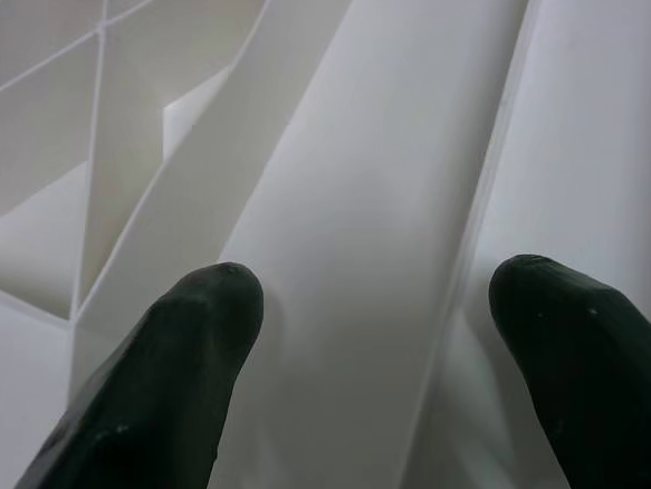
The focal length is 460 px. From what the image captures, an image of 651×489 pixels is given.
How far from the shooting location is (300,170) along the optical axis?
15.0cm

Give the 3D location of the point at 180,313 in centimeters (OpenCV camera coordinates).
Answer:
(-2.2, 1.0, 6.9)

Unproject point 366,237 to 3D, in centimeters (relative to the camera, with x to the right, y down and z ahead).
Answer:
(1.2, -0.2, 13.1)

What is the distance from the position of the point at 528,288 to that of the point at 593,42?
0.330ft

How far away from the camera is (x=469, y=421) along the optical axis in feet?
0.31

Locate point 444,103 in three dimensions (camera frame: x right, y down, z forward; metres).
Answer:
(0.036, -0.043, 0.140)

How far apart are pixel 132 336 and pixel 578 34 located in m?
0.15

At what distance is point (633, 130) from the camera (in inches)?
4.92

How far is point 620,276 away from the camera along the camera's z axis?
106 millimetres

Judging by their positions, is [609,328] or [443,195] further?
[443,195]

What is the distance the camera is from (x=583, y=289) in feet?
0.24

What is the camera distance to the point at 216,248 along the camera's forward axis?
13.0cm

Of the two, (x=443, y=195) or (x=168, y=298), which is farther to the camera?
(x=443, y=195)

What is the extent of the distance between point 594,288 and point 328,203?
0.08 metres

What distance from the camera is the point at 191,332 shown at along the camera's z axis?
6.8cm

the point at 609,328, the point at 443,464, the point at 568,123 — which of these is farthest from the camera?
the point at 568,123

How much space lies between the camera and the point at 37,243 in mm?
148

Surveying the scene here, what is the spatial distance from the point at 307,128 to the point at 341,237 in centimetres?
4.1

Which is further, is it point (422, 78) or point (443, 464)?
point (422, 78)

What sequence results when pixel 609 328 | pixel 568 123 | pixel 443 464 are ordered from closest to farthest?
pixel 609 328 → pixel 443 464 → pixel 568 123

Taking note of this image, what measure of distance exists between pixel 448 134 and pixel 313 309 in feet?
0.21

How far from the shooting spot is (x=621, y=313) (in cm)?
6.8

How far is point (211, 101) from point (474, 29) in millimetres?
90
